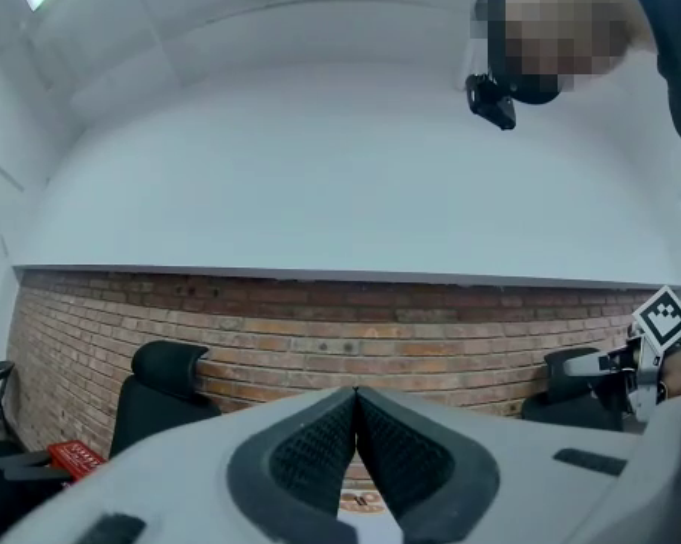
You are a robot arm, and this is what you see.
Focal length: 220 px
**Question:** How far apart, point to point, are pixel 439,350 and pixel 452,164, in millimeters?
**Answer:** I get 779 millimeters.

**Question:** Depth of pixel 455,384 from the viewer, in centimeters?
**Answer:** The camera is 66.2 centimeters from pixel 455,384.

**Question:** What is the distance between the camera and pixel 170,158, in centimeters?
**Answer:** Maybe 99.9 centimeters.

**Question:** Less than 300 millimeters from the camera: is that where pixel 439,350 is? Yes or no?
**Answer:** no

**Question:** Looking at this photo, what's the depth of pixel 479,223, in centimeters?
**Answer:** The depth is 73.7 centimeters.

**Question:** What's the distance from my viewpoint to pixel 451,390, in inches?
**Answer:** The camera is 25.8 inches from pixel 451,390.

